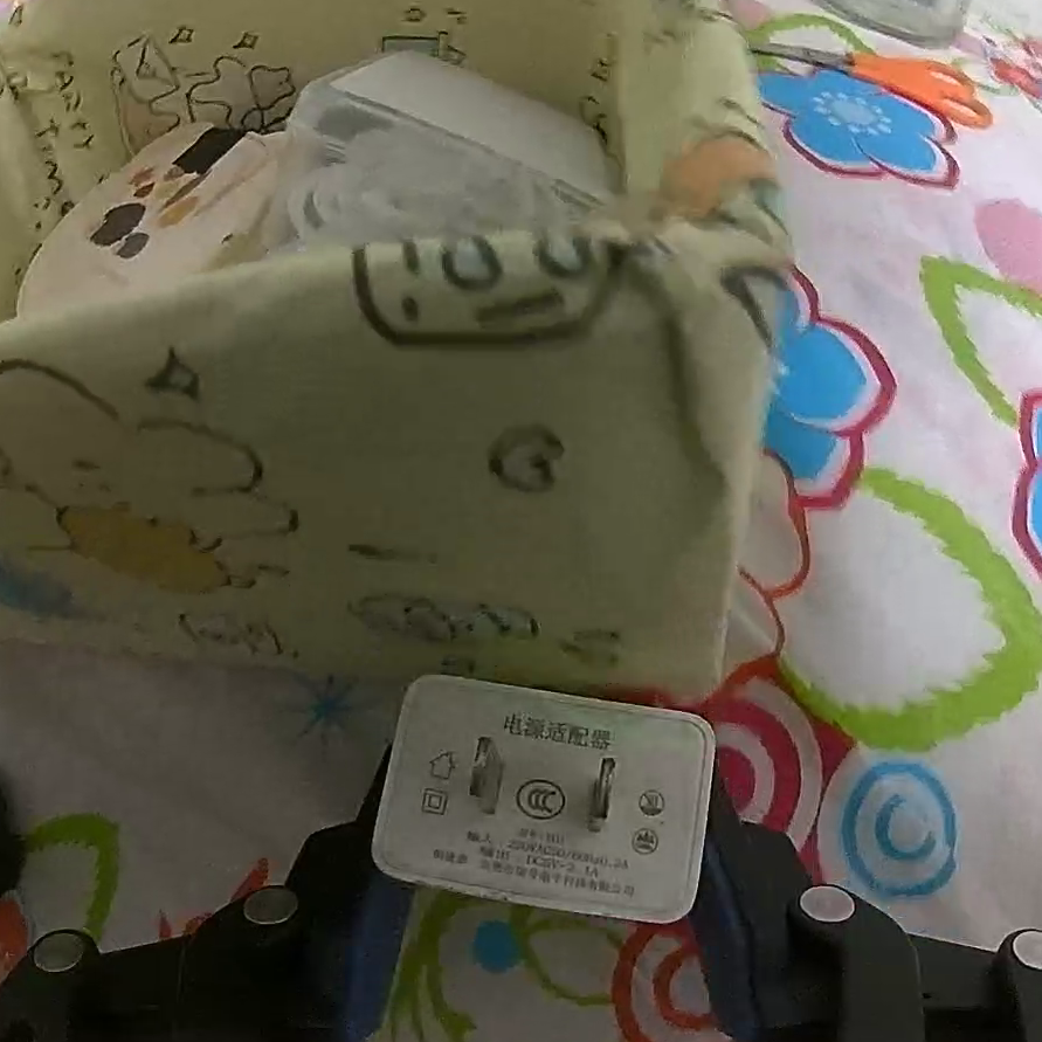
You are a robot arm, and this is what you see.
How wide must the gripper open to fit around the white power adapter?
Options: 0.010 metres | 0.016 metres | 0.006 metres | 0.026 metres
0.026 metres
Please compute the straight-line distance between the white power adapter at (528,796) and the pale yellow cartoon-print box at (489,454).
Options: 0.028 metres | 0.046 metres
0.046 metres
Okay, and how long is the white power adapter?
Options: 0.075 metres | 0.021 metres | 0.039 metres
0.039 metres
